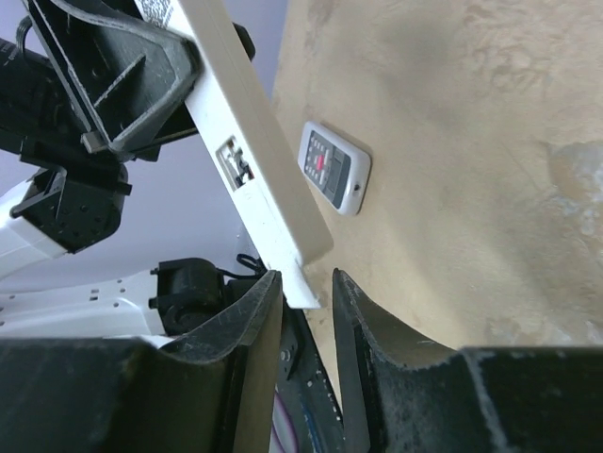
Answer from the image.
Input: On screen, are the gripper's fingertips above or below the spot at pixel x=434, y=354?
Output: above
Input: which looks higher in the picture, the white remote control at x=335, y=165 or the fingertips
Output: the white remote control at x=335, y=165
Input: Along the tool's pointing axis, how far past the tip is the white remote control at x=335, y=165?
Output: 0.163 m
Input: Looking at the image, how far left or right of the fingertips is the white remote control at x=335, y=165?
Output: right: 0.024 m
